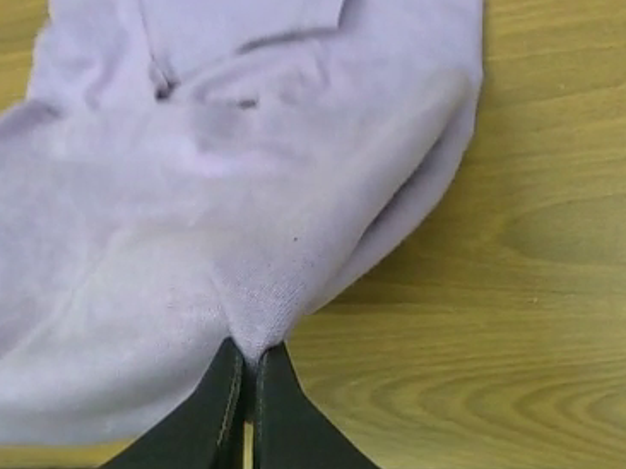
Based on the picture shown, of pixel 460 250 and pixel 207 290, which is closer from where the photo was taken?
pixel 207 290

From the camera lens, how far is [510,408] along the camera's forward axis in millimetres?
270

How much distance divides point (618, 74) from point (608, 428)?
0.453ft

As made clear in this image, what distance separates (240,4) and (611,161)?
0.620 ft

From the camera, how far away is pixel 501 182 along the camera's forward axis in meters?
0.285

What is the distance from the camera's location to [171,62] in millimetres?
347

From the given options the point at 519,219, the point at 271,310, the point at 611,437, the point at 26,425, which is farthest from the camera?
the point at 519,219

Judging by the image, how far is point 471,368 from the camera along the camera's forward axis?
0.278 metres

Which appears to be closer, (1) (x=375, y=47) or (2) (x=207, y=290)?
(2) (x=207, y=290)

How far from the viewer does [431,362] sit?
28.5 cm

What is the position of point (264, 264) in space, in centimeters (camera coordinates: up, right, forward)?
(-0.7, -1.1, 14.6)

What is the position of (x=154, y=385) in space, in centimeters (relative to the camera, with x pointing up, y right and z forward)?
(-3.6, -3.7, 15.6)

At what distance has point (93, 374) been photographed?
16.0cm

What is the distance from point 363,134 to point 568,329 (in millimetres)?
115

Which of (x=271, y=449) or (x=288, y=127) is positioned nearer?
(x=271, y=449)

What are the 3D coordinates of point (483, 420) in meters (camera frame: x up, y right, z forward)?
(-0.076, 0.069, 0.274)

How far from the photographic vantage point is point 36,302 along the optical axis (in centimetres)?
23.7

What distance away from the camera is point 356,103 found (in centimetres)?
30.6

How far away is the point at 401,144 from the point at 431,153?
0.039 meters

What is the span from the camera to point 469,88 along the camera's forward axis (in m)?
0.288

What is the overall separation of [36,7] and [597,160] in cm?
33.6

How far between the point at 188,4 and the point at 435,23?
130mm

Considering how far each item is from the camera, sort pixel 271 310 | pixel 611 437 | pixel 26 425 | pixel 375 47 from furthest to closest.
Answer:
pixel 375 47 → pixel 611 437 → pixel 26 425 → pixel 271 310
